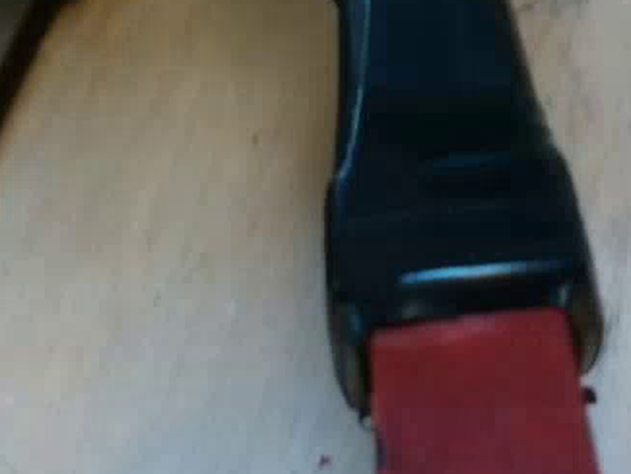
Question: Report the depth value at the point at column 247, row 463.
Answer: The depth is 0.300 m.

Question: Determine whether the point at column 406, row 391 or the point at column 150, row 292 is closer to the camera.
Answer: The point at column 406, row 391, it seems.

Question: Give the depth of the point at column 154, row 84 relative to the camera.
Answer: About 0.362 m from the camera.

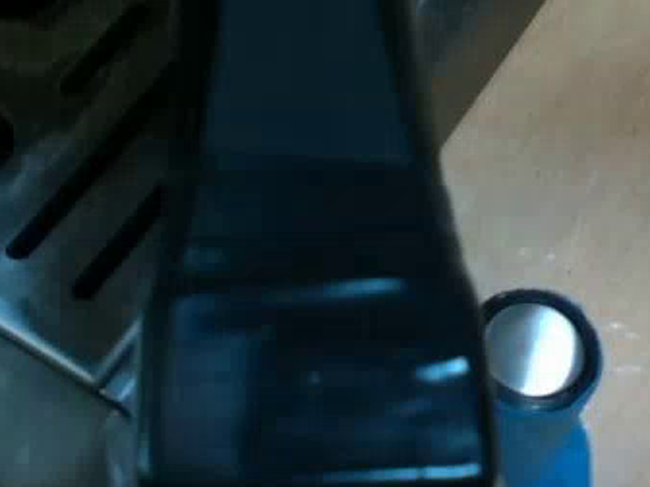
Question: Report the depth value at the point at column 118, row 482.
Answer: The depth is 0.207 m.

Question: Determine whether the point at column 171, row 393 or the point at column 22, row 82 is closer to the camera.
Answer: The point at column 171, row 393, it seems.

Question: Give the depth of the point at column 198, row 236 relative to the camera.
Answer: About 0.090 m from the camera.

